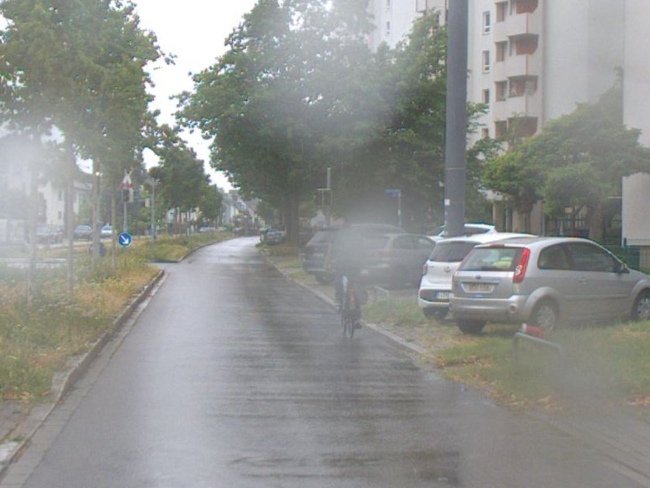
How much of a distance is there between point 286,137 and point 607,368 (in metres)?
66.8

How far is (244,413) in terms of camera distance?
11.2 metres

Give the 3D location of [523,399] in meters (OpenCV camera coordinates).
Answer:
(1.84, 1.37, 12.45)

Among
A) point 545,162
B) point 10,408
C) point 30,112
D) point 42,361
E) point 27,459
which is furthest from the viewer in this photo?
point 545,162

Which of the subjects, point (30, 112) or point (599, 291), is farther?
point (599, 291)

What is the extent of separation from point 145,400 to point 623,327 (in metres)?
8.93

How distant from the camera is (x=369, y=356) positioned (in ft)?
65.9

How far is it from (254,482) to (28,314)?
33.4 ft

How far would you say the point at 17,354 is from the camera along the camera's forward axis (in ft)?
41.3

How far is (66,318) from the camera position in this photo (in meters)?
18.2

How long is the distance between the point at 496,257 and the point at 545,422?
9.40 meters

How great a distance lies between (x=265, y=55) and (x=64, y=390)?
65429mm

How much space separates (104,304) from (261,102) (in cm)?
5367

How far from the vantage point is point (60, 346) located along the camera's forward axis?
1524cm

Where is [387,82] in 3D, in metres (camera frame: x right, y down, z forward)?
(3.49, -8.67, 75.34)

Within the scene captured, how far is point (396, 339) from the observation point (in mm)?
19612

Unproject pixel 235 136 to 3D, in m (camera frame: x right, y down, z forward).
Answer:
(-5.11, -5.88, 77.44)

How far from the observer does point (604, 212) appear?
4702cm

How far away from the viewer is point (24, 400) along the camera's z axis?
38.2 feet

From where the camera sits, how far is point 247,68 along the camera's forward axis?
7549 cm

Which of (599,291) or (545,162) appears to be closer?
(599,291)

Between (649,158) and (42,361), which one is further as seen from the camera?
(649,158)

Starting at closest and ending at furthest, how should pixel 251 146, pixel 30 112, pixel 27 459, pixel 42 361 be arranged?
1. pixel 27 459
2. pixel 42 361
3. pixel 30 112
4. pixel 251 146
